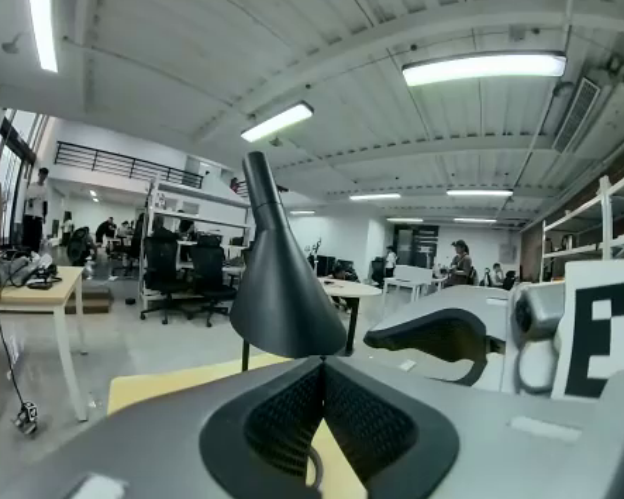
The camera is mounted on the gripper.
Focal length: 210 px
Of the point at (414, 336) and the point at (350, 419), the one nearer the lens is the point at (350, 419).
Of the point at (406, 316) and the point at (337, 381), the one nearer the lens is the point at (337, 381).
Along the camera's viewing axis, the point at (368, 406) is 6.7 cm out.
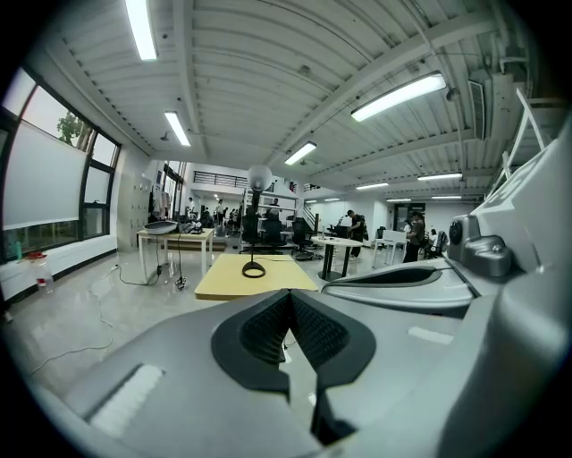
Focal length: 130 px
Of the point at (332, 327) and the point at (306, 315), the one nearer the lens is the point at (332, 327).
Along the camera's viewing axis, the point at (311, 335) is 7.5 cm out.
